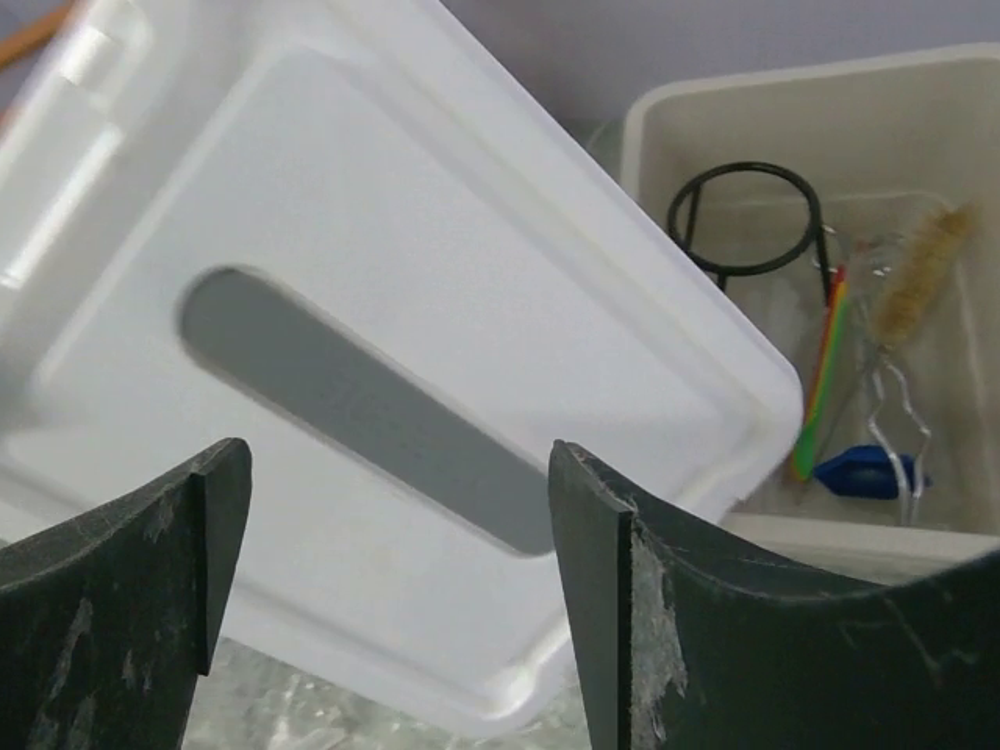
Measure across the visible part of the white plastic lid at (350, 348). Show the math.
Physical size ≈ 21.3 cm
Edges: (226, 634), (481, 49)
Apparent size = √((481 - 226)² + (634 - 49)²) = 638 px
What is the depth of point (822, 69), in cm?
39.7
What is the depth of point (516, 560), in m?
0.268
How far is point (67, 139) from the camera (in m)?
0.175
